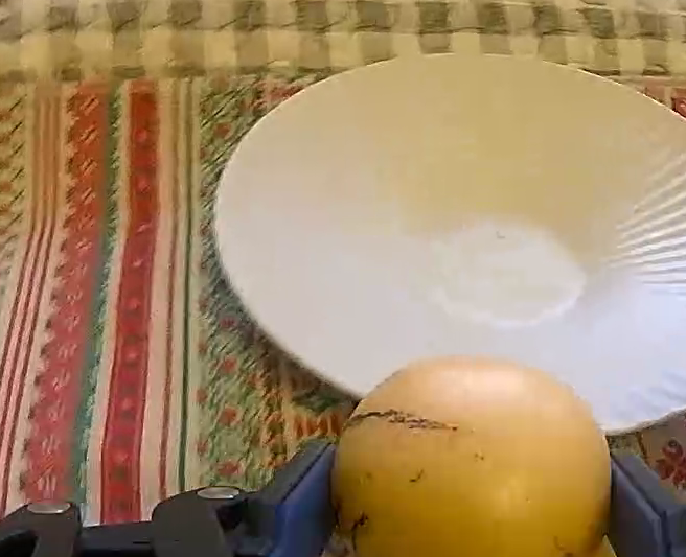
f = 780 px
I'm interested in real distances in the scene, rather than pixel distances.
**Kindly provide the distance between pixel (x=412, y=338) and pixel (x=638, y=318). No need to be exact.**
approx. 8 cm

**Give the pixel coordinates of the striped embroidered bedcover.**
(x=2, y=298)

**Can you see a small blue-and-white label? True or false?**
false

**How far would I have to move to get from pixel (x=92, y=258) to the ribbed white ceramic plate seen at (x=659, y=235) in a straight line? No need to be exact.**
approx. 24 cm

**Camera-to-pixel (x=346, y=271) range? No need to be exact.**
approx. 28 cm

